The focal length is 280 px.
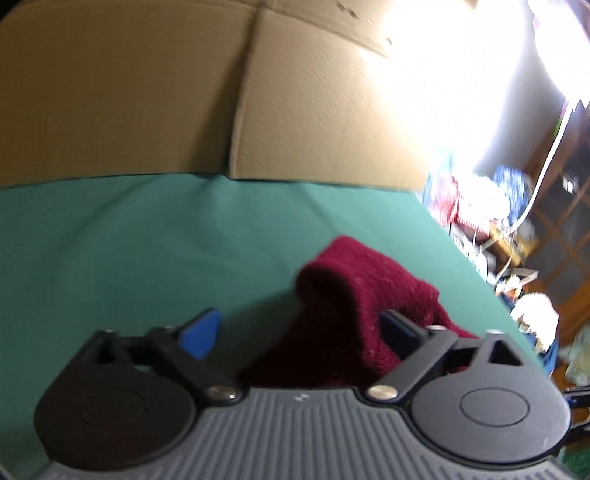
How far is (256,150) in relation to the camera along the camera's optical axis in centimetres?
33.1

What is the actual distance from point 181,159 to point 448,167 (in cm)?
77.5

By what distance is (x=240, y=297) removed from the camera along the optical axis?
21.3cm

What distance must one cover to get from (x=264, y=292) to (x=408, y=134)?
40.8 cm

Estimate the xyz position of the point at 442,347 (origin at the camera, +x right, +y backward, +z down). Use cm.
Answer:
(4.8, -8.0, 3.6)

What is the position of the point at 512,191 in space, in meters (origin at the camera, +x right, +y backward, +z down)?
(0.824, -0.826, -0.201)

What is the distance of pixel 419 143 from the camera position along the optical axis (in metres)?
0.490

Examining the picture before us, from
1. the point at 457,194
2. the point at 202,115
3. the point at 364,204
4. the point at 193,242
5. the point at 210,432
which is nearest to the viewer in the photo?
the point at 210,432

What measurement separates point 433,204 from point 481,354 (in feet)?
2.638

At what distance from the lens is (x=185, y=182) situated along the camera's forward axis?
0.286 meters

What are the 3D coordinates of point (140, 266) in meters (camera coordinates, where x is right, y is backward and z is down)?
(-0.131, -0.193, 0.019)

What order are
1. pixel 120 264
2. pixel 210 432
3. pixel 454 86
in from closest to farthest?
pixel 210 432 → pixel 120 264 → pixel 454 86

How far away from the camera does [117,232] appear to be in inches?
8.03

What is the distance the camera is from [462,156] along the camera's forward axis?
0.774 metres

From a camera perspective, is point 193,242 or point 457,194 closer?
point 193,242

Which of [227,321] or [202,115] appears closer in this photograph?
[227,321]

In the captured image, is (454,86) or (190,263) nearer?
(190,263)

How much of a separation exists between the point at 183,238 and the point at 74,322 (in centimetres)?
12.5

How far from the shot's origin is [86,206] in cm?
20.7

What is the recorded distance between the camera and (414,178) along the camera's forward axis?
0.537 m

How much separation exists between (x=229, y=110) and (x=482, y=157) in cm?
100.0

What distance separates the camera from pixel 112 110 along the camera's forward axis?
22.4 cm

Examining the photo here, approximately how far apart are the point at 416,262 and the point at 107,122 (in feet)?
1.413
